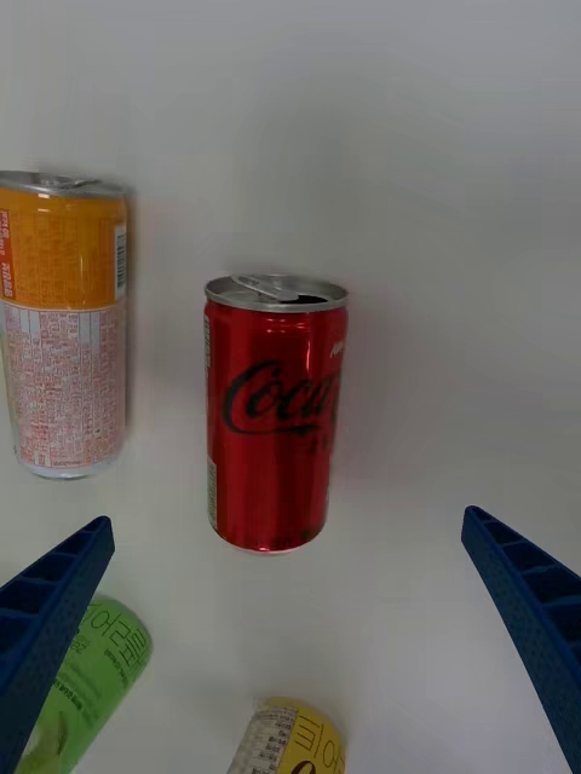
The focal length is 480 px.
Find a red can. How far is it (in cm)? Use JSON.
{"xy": [272, 364], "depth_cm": 15.6}
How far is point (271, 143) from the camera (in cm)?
18.0
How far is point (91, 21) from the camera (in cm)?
18.7
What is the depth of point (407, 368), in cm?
19.3
